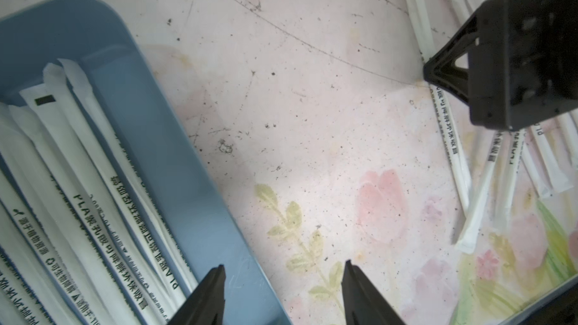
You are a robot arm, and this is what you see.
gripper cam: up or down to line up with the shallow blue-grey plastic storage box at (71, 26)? Up
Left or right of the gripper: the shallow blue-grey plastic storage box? Left
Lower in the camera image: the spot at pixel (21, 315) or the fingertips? The spot at pixel (21, 315)
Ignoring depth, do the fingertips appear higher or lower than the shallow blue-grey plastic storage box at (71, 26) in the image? Lower
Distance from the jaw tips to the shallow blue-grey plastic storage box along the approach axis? 9.1 cm
